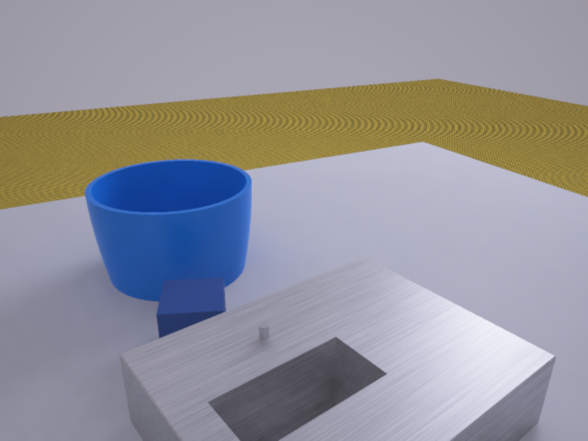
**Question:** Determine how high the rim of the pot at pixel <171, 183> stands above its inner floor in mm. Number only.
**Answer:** 54

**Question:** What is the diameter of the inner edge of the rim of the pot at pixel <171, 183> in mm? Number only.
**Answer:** 96

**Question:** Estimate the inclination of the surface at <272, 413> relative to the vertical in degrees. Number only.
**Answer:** 0

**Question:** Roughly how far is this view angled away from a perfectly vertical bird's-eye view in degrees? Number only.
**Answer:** 66

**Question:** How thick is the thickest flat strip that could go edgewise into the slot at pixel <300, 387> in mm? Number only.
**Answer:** 29

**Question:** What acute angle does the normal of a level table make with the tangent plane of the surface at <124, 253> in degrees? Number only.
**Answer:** 6

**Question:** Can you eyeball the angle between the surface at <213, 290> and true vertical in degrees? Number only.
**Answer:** 90

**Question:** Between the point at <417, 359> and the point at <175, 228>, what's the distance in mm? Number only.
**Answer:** 148

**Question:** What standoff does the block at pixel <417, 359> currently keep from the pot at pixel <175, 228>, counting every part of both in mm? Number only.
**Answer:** 64

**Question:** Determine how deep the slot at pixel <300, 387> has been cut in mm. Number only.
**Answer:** 32

